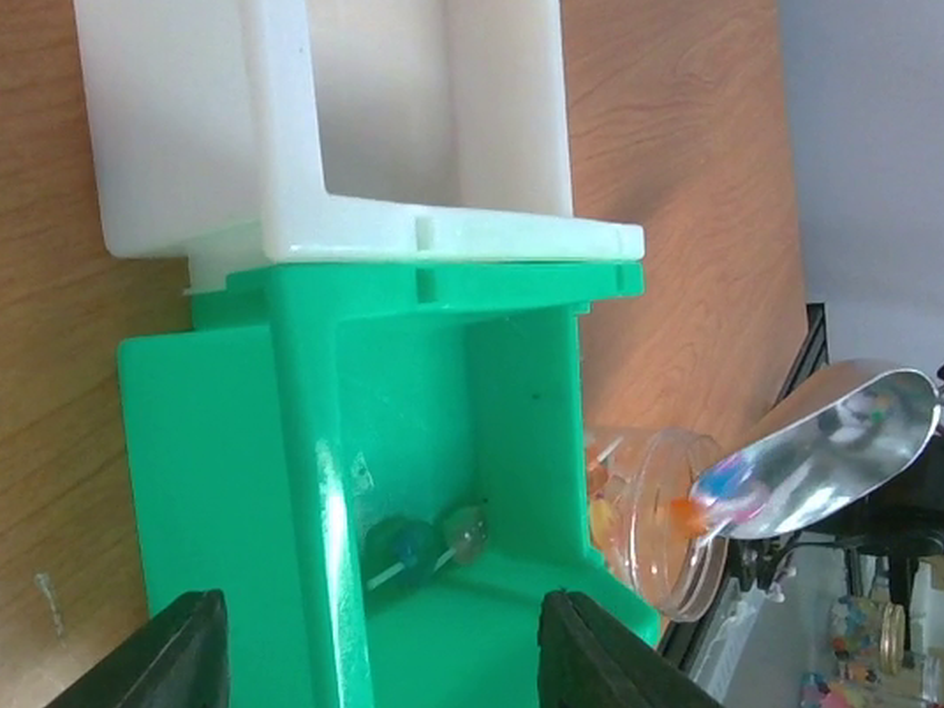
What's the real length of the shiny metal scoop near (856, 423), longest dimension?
Approx. 11.3 cm
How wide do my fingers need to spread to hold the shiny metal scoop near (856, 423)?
Approx. 5.4 cm
